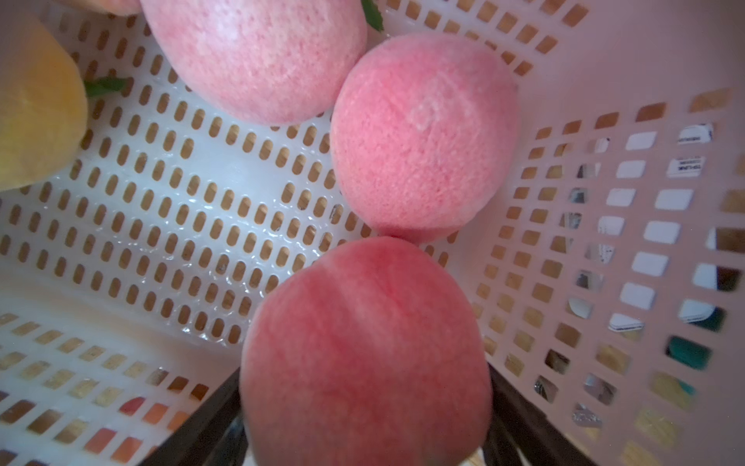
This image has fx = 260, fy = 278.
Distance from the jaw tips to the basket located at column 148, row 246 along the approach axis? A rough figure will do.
Only counting the approach direction, the basket is forward of the fingertip plane by 6cm.
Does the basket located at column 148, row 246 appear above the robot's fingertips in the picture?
Yes.
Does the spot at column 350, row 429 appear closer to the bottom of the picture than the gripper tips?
Yes.
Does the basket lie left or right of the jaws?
To grasp the basket, the jaws have to slide left.
